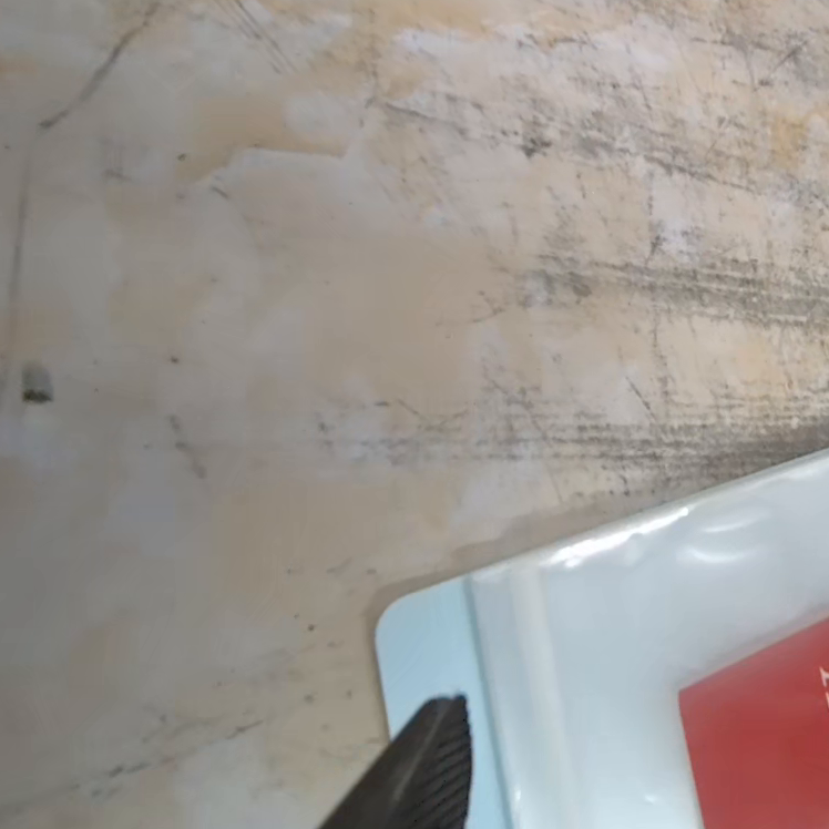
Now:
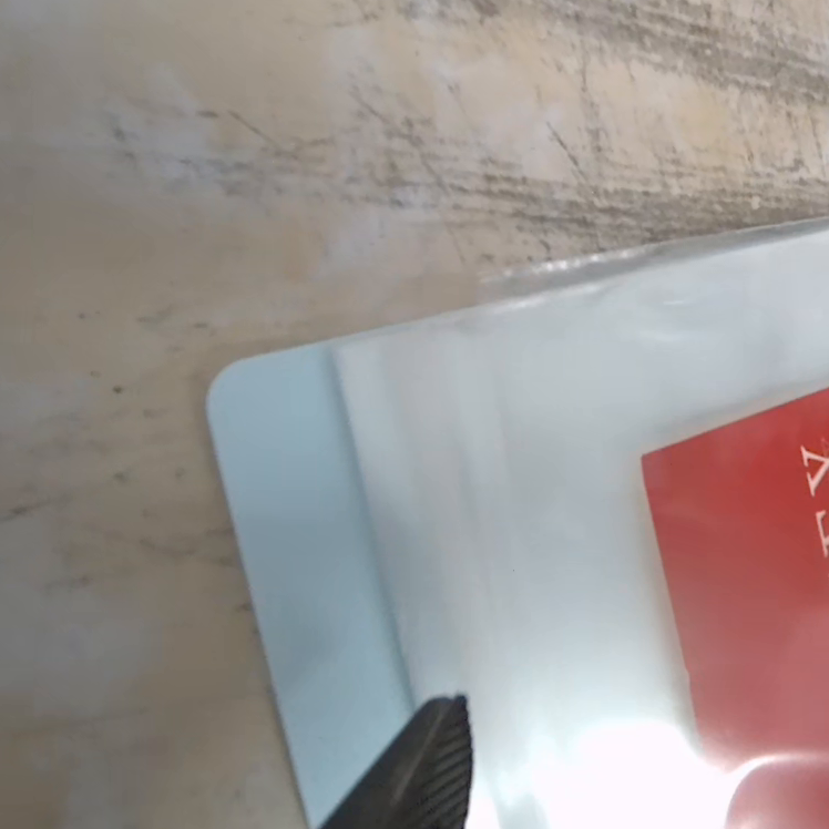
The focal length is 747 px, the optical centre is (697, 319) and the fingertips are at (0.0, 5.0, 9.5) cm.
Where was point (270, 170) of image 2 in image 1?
[423, 442]
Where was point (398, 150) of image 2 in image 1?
[514, 414]
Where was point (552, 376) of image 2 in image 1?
[630, 600]
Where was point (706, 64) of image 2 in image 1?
[753, 310]
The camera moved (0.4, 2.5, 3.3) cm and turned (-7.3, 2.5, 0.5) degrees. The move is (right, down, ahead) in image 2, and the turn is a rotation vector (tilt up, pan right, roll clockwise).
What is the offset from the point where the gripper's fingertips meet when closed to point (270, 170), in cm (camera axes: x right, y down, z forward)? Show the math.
Match in image 1: (423, 442)
Lens distortion: small, but non-square pixels can throw off triangulation
Depth ~ 11.1 cm
Right of the camera = (x - centre x) * depth / focal length = (270 - 697) * 11.1 / 747 = -6.3 cm
Down from the camera = (y - centre y) * depth / focal length = (170 - 319) * 11.1 / 747 = -2.2 cm
Offset = (right, down, depth) - fingertips = (-6.3, -2.2, 11.1) - (0.0, 5.0, 9.5) = (-6.3, -7.2, 1.6) cm
If I closed now, would that point be between the fingertips? no
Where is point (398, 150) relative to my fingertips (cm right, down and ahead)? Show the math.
Match in image 1: (514, 414)
Lens distortion: small, but non-square pixels can throw off triangulation
Depth ~ 12.2 cm
Right of the camera ~ -4.9 cm
Down from the camera ~ -2.6 cm
Offset = (right, down, depth) - fingertips = (-4.9, -2.6, 12.2) - (0.0, 5.0, 9.5) = (-4.9, -7.6, 2.7) cm
If I closed now, would that point be between the fingertips? no
